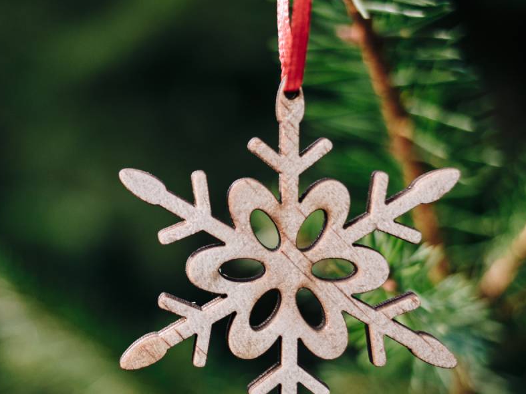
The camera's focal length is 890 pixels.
The straight-line distance between pixel (x=369, y=268) and the wooden snowflake ornament at (x=287, y=270) is 0.7 inches.
The straight-line distance between the thin twig at (x=424, y=214) and pixel (x=510, y=297) is 1.4 inches.
The wooden snowflake ornament appears at a camera distance of 7.3 inches.
The picture puts pixel (x=510, y=297) at a depth of 9.0 inches.
The camera's distance to the thin twig at (x=424, y=214) comes out to 8.5 inches.
Between pixel (x=96, y=359) and pixel (x=303, y=267), the distance is 5.0 inches.
In this photo, of pixel (x=369, y=268) and pixel (x=96, y=359), the more distant one is pixel (x=96, y=359).
The camera sees pixel (x=303, y=267) at a depth of 7.3 inches.
